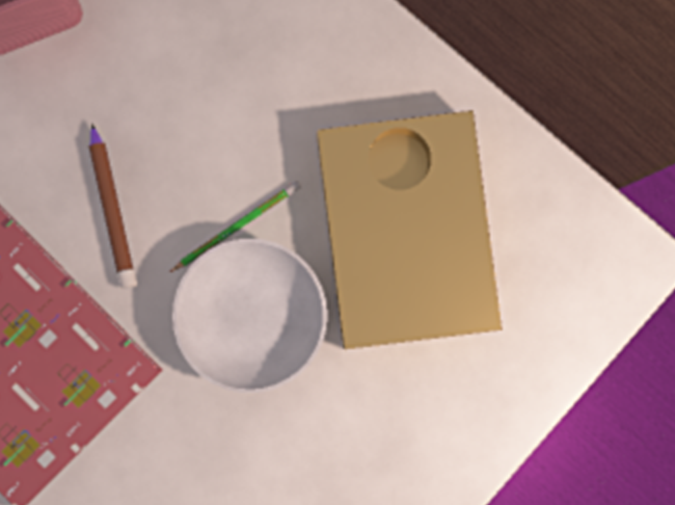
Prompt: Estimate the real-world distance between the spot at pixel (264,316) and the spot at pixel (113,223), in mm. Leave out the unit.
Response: 150

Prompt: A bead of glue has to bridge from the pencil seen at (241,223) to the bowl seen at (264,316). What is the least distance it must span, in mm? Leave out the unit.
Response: 18

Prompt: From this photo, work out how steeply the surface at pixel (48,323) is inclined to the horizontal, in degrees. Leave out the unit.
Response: 0

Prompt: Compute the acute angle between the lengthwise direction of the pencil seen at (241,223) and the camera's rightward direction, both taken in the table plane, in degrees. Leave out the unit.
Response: 35

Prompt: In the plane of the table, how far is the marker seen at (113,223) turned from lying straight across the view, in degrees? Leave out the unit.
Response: 77

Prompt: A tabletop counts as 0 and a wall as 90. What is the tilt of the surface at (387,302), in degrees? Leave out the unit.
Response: 0

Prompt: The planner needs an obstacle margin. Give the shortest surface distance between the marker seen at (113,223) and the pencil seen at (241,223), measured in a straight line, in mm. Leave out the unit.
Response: 29

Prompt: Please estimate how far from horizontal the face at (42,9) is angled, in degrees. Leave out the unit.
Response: 90

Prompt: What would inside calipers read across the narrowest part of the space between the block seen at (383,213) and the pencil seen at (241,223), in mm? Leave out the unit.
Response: 19

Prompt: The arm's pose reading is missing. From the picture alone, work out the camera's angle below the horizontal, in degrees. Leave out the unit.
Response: 84

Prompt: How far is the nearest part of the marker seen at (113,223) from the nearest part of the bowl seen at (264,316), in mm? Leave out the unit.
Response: 45

